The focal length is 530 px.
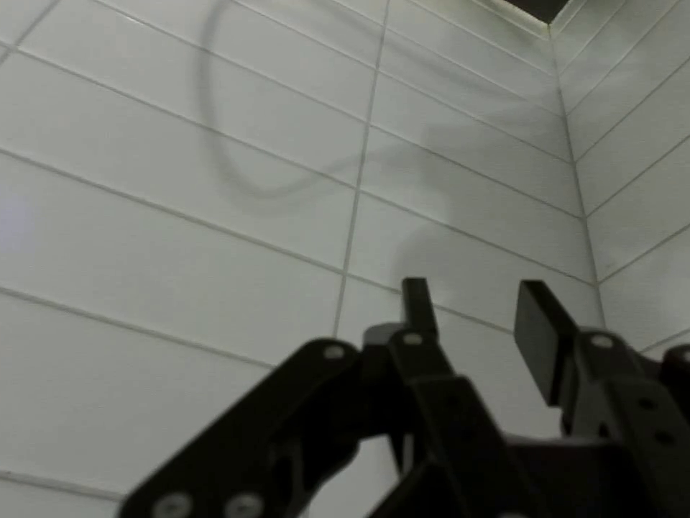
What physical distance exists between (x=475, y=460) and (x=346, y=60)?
1.412ft

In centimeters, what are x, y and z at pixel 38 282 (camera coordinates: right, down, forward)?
(-14.9, 1.1, 26.9)

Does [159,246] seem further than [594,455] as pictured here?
Yes

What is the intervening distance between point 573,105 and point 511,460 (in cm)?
55.0

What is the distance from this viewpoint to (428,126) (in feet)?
1.490

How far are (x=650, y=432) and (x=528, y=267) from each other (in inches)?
13.22

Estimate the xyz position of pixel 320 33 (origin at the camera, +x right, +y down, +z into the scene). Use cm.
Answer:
(-2.0, -19.7, 46.3)

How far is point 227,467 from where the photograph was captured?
86mm

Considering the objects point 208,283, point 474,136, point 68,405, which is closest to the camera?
point 68,405

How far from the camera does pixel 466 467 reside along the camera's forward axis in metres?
0.076

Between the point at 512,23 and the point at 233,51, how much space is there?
0.386 metres

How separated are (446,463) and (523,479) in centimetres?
1.1

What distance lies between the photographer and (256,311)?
30.2 centimetres

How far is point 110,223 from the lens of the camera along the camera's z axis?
29.8 centimetres

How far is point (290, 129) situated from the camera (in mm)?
387

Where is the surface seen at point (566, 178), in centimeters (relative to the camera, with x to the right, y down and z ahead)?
(21.4, -7.8, 49.6)

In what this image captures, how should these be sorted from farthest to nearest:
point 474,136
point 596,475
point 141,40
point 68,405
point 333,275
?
point 474,136
point 141,40
point 333,275
point 68,405
point 596,475

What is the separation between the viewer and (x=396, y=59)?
489mm

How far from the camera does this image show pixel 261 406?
10.1 centimetres

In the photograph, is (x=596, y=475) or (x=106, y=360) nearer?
(x=596, y=475)

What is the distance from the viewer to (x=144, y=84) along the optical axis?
358 mm

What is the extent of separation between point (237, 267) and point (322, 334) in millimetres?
63

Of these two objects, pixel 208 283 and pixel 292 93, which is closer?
pixel 208 283
